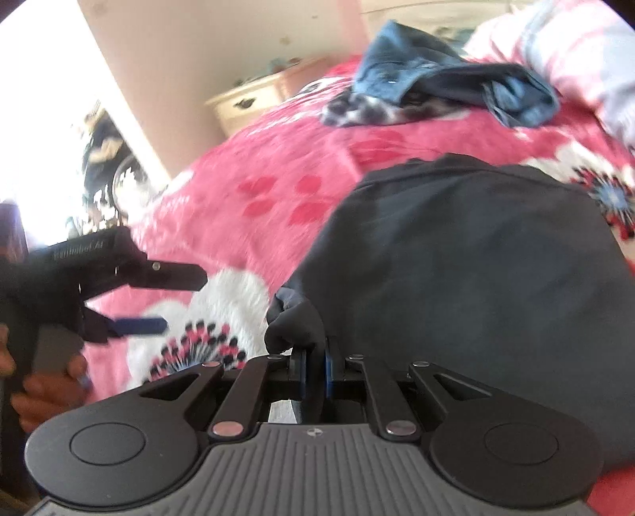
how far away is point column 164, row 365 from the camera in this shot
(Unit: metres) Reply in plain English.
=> The estimated depth of point column 164, row 365 from the camera is 0.251 metres.
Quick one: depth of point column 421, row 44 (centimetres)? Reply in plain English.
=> In camera coordinates, point column 421, row 44 has a depth of 43.7 centimetres.
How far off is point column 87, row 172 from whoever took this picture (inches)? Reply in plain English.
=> The camera sees point column 87, row 172 at a depth of 51.8 inches.
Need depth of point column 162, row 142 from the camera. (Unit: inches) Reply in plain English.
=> The camera sees point column 162, row 142 at a depth of 49.7 inches.
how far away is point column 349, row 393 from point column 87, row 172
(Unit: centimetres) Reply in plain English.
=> The estimated distance from point column 349, row 393 to point column 87, row 172 is 196.7 centimetres.
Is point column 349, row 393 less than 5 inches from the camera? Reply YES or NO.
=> YES.
